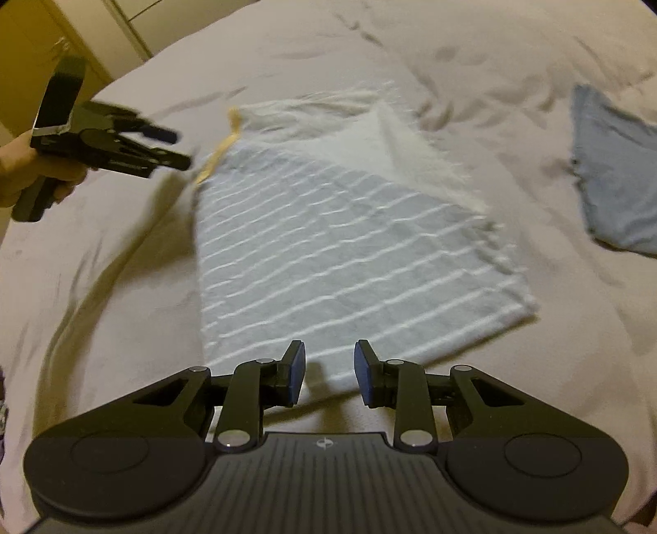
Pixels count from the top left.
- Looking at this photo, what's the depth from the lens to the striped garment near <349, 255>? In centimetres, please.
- 21 centimetres
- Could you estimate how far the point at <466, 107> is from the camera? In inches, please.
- 11 inches
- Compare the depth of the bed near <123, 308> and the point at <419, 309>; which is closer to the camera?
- the point at <419, 309>
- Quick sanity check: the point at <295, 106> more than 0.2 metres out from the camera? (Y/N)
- Y
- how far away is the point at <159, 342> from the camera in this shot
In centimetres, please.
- 25 centimetres
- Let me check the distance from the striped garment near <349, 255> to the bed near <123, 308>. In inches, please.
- 10 inches
